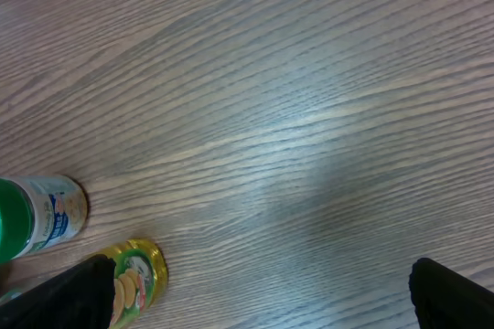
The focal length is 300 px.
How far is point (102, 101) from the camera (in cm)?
28.6
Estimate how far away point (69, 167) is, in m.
0.292
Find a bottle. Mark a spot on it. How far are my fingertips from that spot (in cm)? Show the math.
Where the fingertips would meet: pixel (268, 272), depth ≈ 9.5 cm
Bottle: pixel (32, 206), depth ≈ 22.9 cm
Ahead = object depth − fingertip depth = 22.9 − 9.5 = 13.4 cm
Right of the fingertips ≈ -18.5 cm
Down from the fingertips ≈ -0.1 cm
Straight-line distance = √(ahead² + right² + down²) = √(13.4² + (-18.5)² + (-0.1)²) = 22.8 cm
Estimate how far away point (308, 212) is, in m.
0.260
